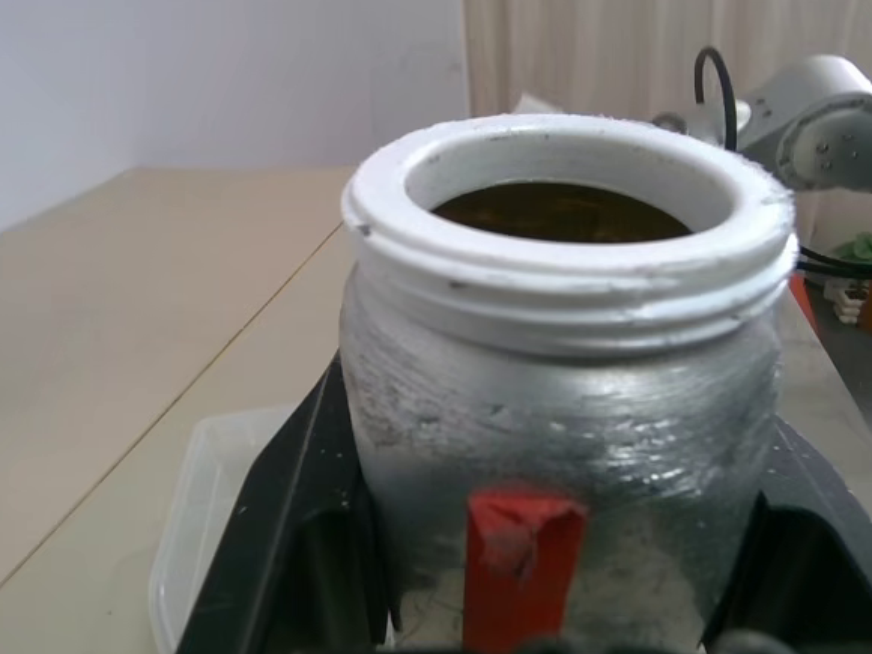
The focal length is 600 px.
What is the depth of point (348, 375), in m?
0.061
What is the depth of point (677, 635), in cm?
6.4
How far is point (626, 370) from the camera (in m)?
0.052
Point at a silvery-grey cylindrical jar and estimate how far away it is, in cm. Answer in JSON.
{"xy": [602, 375], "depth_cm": 5.2}
